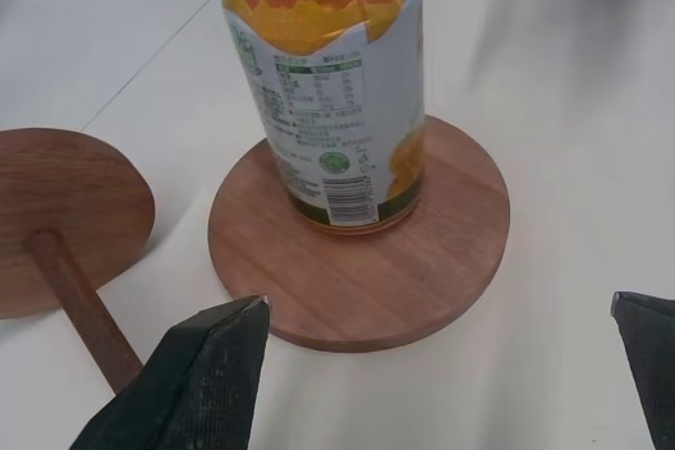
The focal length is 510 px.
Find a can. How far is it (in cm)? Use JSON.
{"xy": [327, 28], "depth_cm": 13.1}
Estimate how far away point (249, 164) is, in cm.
25.3
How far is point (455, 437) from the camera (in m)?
0.186
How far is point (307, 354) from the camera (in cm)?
20.6
